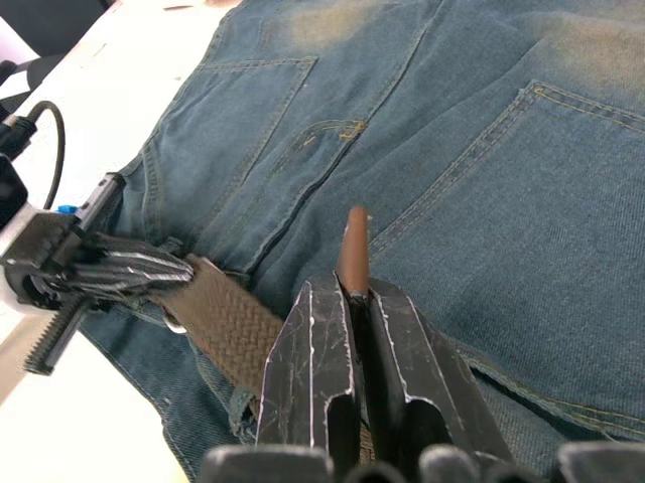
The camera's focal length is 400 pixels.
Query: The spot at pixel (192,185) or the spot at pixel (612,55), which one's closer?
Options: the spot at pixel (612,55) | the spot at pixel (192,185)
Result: the spot at pixel (612,55)
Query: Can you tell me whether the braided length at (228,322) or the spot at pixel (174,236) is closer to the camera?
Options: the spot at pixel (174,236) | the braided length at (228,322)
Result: the braided length at (228,322)
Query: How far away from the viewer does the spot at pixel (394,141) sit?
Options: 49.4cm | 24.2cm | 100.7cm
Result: 24.2cm
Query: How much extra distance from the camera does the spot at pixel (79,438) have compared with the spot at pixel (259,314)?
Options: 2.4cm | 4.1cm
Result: 4.1cm
